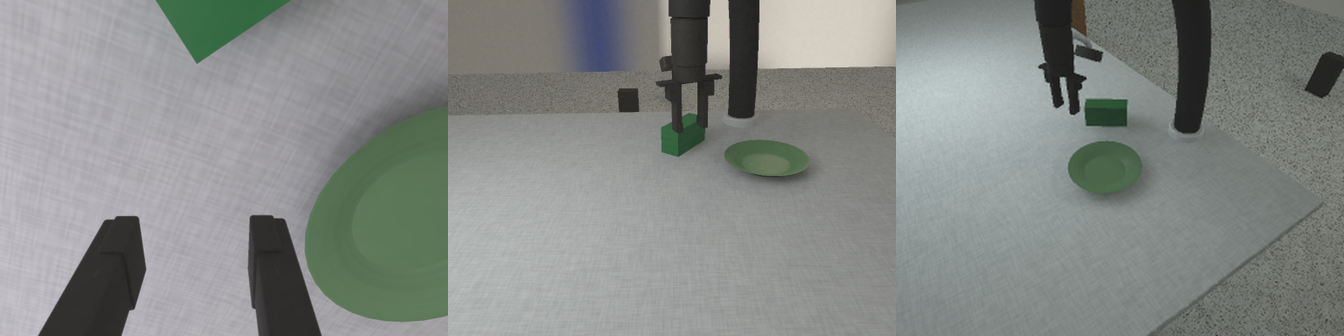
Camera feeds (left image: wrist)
Fingertips to the plate at column 386, row 225, what's the distance (cm)? Round it. Number only. Answer: 16
